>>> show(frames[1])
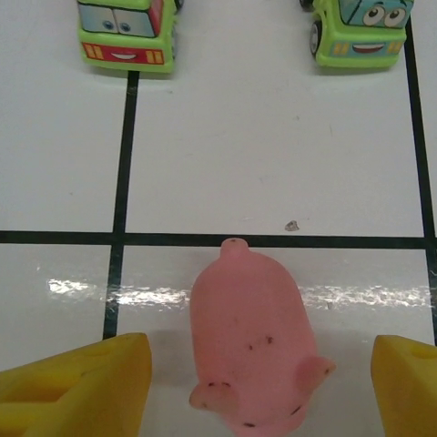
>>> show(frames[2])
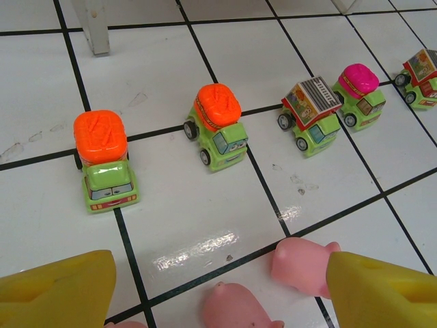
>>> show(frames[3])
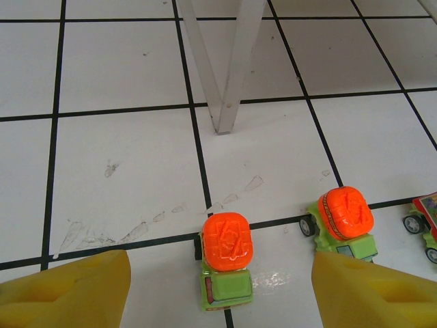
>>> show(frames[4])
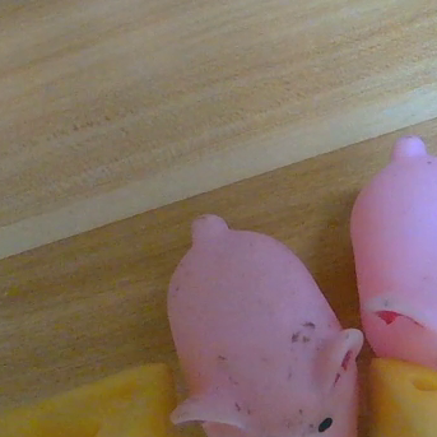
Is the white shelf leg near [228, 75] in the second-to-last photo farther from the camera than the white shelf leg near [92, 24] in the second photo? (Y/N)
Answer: N
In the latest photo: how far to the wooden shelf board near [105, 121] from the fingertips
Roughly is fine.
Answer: about 0.09 metres
